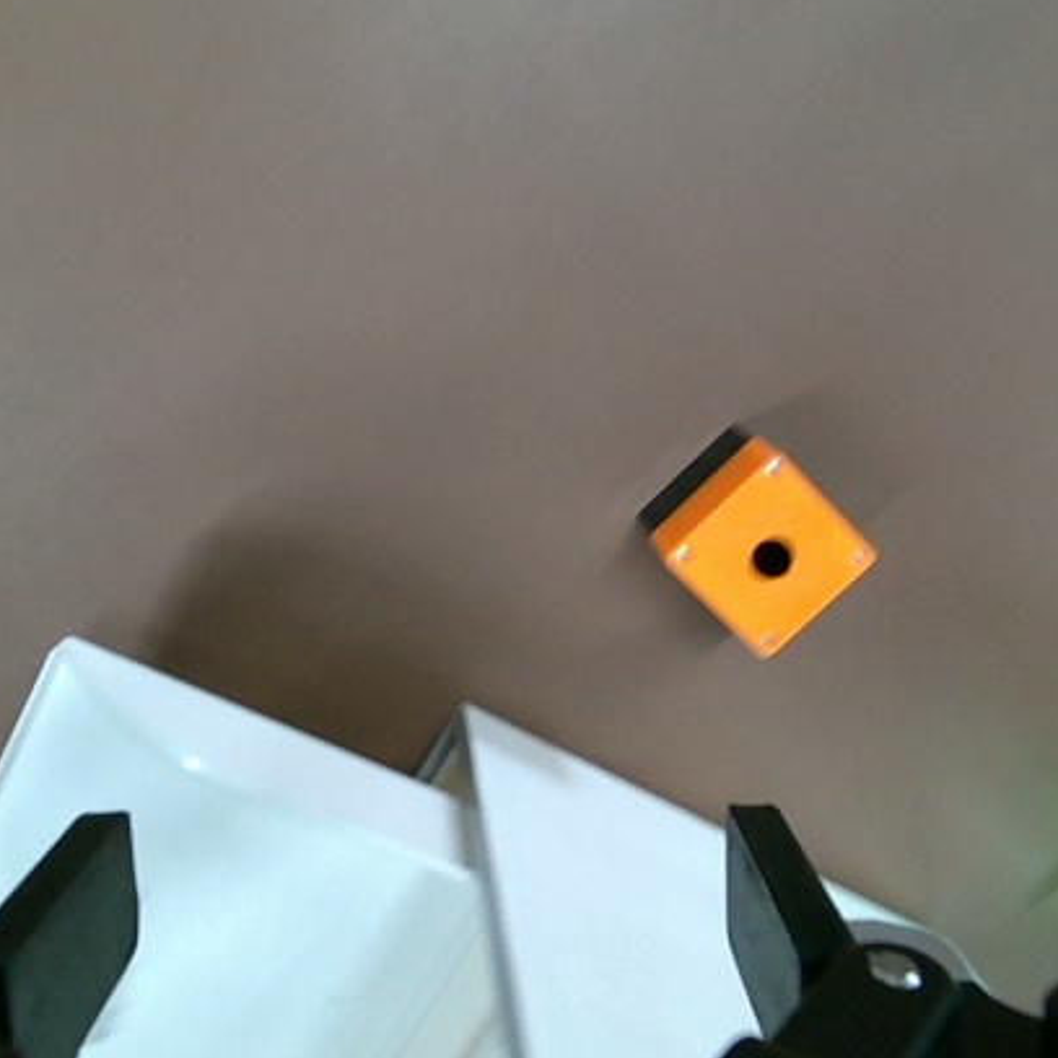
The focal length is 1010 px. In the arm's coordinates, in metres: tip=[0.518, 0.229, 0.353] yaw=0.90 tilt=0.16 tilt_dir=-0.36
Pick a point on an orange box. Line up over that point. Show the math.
Orange box: at (740, 527)
Spot straight below the gripper: (431, 392)
Offset right in the image ≈ 0.143 m
Offset up in the image ≈ -0.056 m
Image right, in the arm's axes = (cos(yaw), sin(yaw)) = (cos(0.90), sin(0.90)) = (0.622, 0.783)
Image up, in the arm's axes = (-sin(yaw), cos(yaw)) = (-0.783, 0.622)
Move = offset right · image right + offset up · image up = 0.143 · (0.622, 0.783) + (-0.056) · (-0.783, 0.622) = (0.133, 0.077) m
New position = tip + move = (0.518, 0.229) + (0.133, 0.077) = (0.651, 0.306) m
Distance to move = √(0.133² + 0.077²) = 0.154 m
Lined up before the move (within 0.02 m)? 0.154 ≥ 0.02, so no
